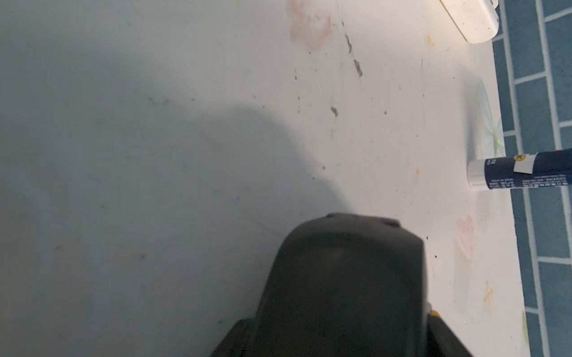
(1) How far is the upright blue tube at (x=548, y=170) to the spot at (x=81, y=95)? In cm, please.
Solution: My estimate is 26.9 cm.
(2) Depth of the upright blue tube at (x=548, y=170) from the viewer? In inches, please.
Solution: Close to 7.7 in.
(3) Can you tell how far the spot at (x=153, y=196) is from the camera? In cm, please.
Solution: The camera is 9.1 cm from the spot at (x=153, y=196).
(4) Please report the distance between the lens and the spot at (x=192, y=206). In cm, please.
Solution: The depth is 9.7 cm.
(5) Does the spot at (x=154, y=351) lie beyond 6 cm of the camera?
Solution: Yes
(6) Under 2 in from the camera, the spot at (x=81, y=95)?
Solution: No
